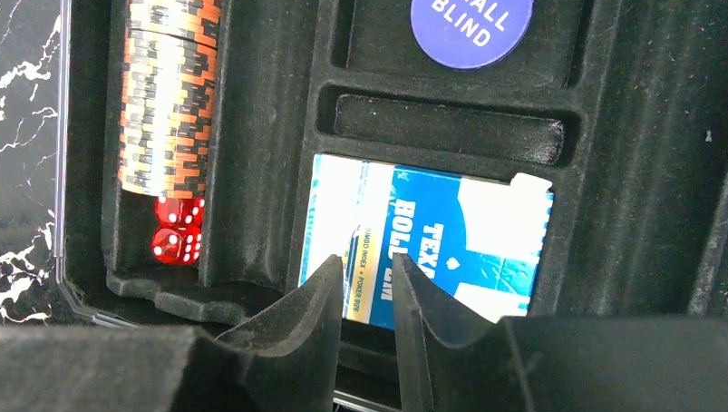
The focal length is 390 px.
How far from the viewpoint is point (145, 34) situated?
0.160m

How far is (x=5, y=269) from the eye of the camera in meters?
0.266

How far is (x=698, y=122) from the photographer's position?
133 millimetres

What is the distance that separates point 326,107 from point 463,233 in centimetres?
7.8

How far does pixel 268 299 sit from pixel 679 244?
6.50 inches

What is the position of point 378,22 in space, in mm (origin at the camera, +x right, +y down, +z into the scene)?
(6, -79, 169)

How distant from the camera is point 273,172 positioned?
184mm

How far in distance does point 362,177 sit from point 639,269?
4.36 inches

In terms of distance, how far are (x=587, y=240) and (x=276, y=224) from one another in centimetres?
13.3

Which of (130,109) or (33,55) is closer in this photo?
(130,109)

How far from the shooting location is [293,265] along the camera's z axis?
0.559 feet

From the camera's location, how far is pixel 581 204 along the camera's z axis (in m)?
0.144

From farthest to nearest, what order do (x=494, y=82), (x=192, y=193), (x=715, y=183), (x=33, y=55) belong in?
(x=33, y=55), (x=192, y=193), (x=494, y=82), (x=715, y=183)

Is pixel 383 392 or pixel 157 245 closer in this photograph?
pixel 383 392

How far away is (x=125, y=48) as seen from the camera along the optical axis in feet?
0.545

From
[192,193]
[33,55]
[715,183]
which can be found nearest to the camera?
[715,183]

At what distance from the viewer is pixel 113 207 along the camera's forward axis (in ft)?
0.614

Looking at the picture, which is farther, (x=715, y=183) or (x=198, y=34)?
(x=198, y=34)

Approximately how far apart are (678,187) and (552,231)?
48 millimetres

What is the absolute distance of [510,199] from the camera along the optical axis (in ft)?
0.454

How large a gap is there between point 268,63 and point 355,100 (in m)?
0.044

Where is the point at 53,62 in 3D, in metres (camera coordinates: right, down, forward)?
(-0.185, -0.086, 0.237)

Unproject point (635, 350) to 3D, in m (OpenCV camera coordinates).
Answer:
(0.022, 0.012, 0.031)
